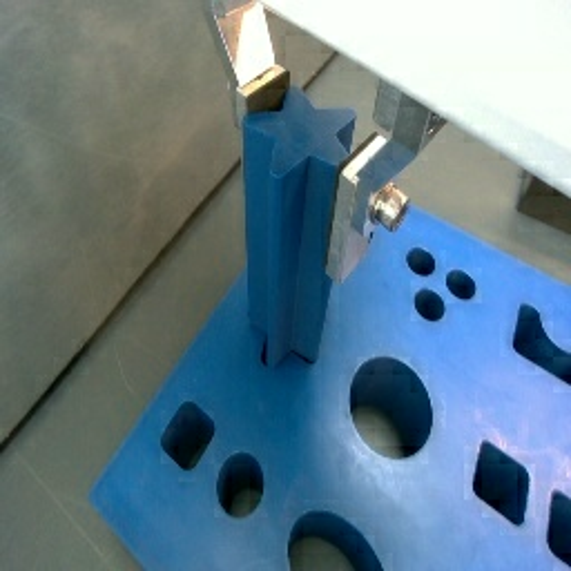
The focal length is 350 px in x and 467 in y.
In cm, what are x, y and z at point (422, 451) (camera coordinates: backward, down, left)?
(-17.4, 6.2, -7.2)

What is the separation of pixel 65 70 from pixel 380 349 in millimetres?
265

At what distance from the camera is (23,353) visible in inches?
8.99

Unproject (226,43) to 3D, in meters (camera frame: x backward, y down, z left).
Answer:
(-0.122, -0.065, 0.018)

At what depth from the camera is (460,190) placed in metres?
0.34

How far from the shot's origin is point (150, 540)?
0.16 meters

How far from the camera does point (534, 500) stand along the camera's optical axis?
0.16 m

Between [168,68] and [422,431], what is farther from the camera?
[168,68]

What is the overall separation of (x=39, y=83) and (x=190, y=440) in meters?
0.21

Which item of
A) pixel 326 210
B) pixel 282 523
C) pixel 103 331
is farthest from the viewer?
pixel 103 331

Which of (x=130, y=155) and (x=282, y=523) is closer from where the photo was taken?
(x=282, y=523)

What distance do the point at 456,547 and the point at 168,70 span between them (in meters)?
0.33

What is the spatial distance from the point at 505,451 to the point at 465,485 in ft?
0.09

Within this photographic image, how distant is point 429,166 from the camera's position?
0.36m

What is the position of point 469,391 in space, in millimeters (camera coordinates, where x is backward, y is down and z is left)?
(-189, 42, -104)

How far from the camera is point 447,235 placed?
0.24m

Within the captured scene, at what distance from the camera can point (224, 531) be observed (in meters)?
0.16

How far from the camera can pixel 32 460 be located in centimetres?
22.2

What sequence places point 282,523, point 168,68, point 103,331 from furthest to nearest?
point 168,68 → point 103,331 → point 282,523

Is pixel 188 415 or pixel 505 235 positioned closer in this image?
pixel 188 415

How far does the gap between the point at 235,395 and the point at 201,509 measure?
4.5 cm

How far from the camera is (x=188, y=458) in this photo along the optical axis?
208 mm

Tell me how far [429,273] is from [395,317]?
4.8 cm
